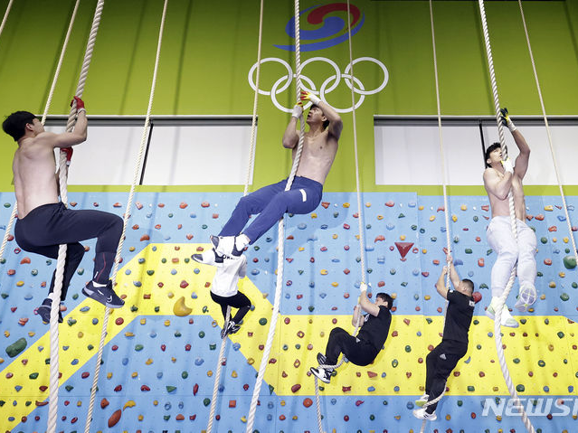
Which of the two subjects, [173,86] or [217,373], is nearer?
[217,373]

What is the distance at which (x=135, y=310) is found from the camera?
3.81 metres

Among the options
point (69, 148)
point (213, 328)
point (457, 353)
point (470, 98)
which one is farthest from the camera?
point (470, 98)

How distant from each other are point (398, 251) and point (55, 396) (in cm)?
266

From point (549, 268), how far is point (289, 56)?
2802mm

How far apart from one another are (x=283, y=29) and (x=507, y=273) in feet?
9.79

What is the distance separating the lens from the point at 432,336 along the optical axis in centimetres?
369

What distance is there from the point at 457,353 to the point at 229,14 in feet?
12.0

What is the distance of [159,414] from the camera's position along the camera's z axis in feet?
11.7

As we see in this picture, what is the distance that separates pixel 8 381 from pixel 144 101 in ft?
8.04

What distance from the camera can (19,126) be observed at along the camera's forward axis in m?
2.50

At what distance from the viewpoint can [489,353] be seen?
3.64 metres

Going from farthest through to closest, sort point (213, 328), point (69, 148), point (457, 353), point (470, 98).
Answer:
1. point (470, 98)
2. point (213, 328)
3. point (457, 353)
4. point (69, 148)

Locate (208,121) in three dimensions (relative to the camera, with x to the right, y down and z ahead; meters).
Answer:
(-0.71, -0.84, 4.53)

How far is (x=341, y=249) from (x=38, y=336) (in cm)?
233

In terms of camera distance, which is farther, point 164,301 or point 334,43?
point 334,43

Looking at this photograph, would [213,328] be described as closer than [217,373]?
No

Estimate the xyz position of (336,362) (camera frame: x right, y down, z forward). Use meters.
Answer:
(0.30, 0.92, 3.23)

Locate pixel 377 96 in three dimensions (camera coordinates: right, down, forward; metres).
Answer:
(0.77, -1.05, 4.45)

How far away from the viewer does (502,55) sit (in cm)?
464

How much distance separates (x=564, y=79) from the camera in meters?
4.52

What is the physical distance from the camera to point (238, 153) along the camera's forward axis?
441cm

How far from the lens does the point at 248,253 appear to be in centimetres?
398
